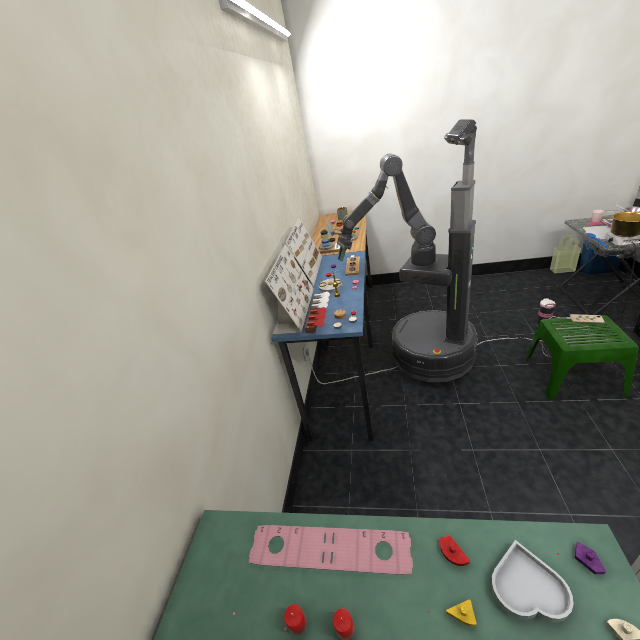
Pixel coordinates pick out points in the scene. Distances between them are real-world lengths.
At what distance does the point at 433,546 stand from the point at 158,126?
4.140 feet

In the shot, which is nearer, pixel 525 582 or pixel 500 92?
pixel 525 582

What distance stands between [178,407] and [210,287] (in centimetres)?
40.2

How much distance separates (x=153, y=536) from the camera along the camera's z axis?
0.78 metres

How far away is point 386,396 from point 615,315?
6.038 ft

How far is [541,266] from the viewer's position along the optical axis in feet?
10.52

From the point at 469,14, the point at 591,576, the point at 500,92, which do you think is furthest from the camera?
the point at 500,92

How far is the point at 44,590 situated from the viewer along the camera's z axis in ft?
1.76

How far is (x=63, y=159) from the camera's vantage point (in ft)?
2.06

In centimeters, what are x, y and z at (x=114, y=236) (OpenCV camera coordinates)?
(-44.4, -18.0, 73.4)

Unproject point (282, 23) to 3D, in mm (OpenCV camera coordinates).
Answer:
(-263, -2077, 2380)

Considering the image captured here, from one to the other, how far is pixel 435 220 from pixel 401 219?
30.5cm

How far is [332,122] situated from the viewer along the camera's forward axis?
2.76m

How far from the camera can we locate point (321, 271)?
213.9 cm

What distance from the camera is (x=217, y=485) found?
1.07 metres

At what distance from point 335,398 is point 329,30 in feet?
8.59

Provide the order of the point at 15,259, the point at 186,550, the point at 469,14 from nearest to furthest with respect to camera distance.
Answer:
the point at 15,259, the point at 186,550, the point at 469,14

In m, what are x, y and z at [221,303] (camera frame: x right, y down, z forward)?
(-0.343, -0.058, 1.184)

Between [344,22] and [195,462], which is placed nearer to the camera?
[195,462]

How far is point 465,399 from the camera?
2.11 meters

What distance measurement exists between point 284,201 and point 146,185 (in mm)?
1304

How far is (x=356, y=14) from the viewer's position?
7.802 ft

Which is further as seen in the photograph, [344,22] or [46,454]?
[344,22]
